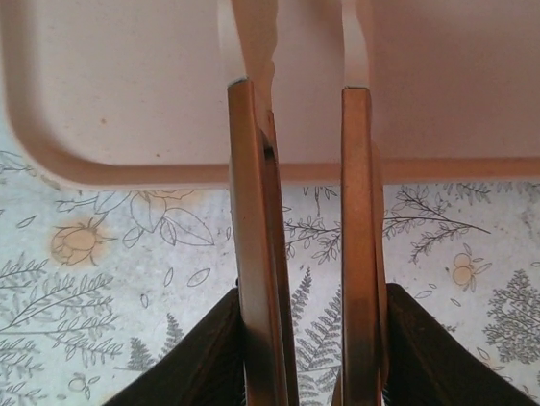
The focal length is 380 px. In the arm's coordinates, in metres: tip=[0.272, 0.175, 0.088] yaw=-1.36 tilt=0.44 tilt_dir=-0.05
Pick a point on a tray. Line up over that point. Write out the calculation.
Tray: at (492, 49)
Spot straight below the gripper: (314, 304)
Offset right in the picture ≈ 0.094 m
Offset up in the picture ≈ 0.087 m
Picture right, in the arm's axes = (cos(yaw), sin(yaw)) = (cos(-1.36), sin(-1.36)) = (0.209, -0.978)
Picture up, in the arm's axes = (-sin(yaw), cos(yaw)) = (0.978, 0.209)
Move = offset right · picture right + offset up · picture up = 0.094 · (0.209, -0.978) + 0.087 · (0.978, 0.209) = (0.105, -0.074) m
New position = tip + move = (0.272, 0.175) + (0.105, -0.074) = (0.377, 0.101) m
Distance to move = √(0.105² + (-0.074)²) = 0.128 m
Already lined up (within 0.02 m)? 0.128 ≥ 0.02, so no
